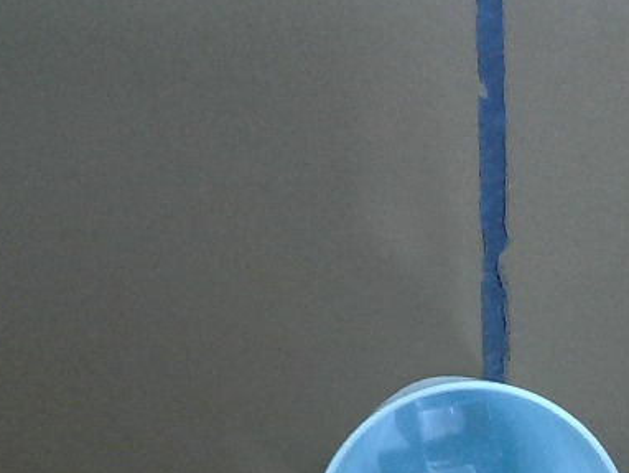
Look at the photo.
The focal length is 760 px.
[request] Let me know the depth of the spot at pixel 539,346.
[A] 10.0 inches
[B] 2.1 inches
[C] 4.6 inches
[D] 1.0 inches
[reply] A
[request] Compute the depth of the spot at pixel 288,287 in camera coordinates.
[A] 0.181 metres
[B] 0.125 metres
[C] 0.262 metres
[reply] C
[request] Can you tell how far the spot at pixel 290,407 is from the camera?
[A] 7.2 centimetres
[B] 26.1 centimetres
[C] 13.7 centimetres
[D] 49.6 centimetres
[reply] B
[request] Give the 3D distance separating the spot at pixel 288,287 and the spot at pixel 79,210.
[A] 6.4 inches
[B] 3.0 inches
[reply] B
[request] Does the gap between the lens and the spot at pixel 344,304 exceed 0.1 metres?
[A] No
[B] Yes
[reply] B
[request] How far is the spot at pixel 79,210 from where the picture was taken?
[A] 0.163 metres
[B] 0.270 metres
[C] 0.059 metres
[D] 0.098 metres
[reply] B
